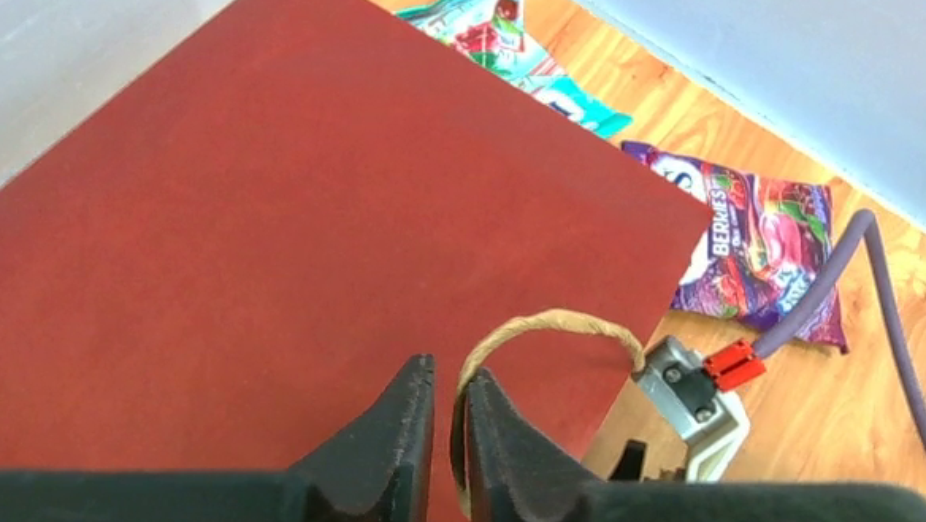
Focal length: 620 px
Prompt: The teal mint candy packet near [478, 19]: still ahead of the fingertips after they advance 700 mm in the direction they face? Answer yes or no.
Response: No

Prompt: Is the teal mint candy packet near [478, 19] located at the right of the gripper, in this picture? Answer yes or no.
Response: Yes

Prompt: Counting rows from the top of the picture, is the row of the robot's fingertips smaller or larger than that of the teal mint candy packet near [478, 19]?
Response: Larger

